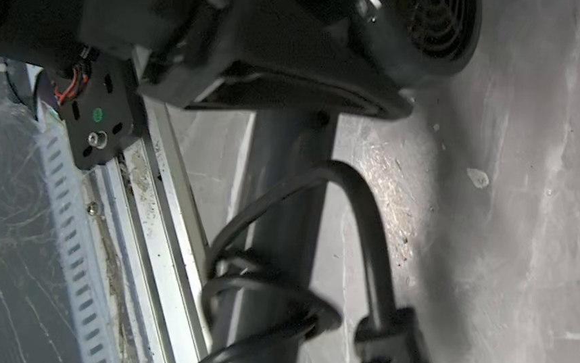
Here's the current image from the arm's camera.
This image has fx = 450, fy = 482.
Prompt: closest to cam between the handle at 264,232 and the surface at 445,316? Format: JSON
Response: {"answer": "handle at 264,232"}

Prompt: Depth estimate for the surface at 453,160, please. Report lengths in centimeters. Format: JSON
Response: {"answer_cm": 23.7}

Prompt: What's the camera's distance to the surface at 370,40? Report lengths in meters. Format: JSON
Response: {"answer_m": 0.150}

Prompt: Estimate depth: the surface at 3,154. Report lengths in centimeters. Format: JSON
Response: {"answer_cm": 50.2}

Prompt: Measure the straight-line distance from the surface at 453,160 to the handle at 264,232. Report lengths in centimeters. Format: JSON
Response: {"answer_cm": 11.8}

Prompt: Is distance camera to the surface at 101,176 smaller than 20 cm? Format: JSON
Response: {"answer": false}

